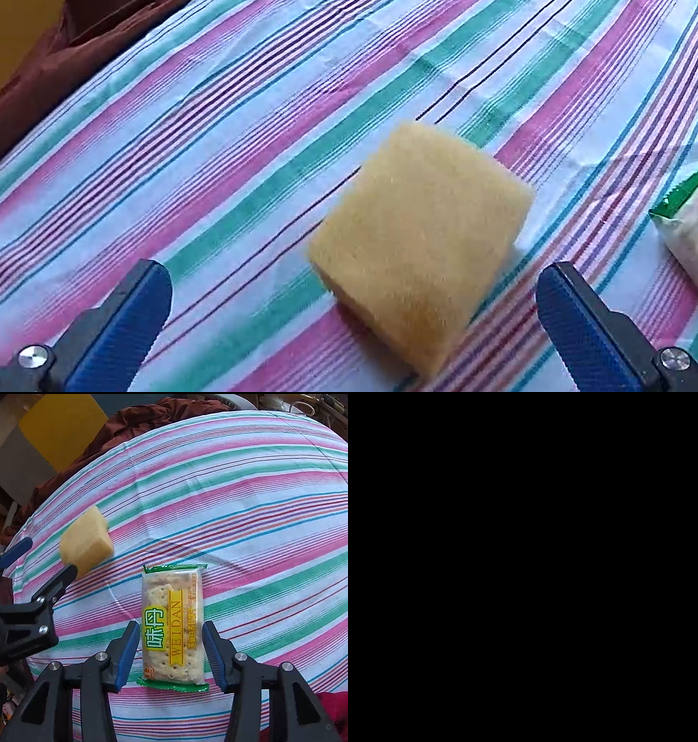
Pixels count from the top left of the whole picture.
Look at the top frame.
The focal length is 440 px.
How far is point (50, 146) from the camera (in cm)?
23.2
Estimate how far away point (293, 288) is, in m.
0.161
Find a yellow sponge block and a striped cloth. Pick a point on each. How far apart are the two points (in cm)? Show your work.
Yellow sponge block: at (419, 251), depth ≈ 12.8 cm
Striped cloth: at (498, 6), depth ≈ 23.5 cm
Offset in the image plane ≈ 12.6 cm
Depth offset = 23.5 - 12.8 = 10.7 cm
Straight-line distance = sqrt(offset in the image plane^2 + depth offset^2) = sqrt(12.6^2 + 10.7^2) = 16.5 cm
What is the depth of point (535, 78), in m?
0.202
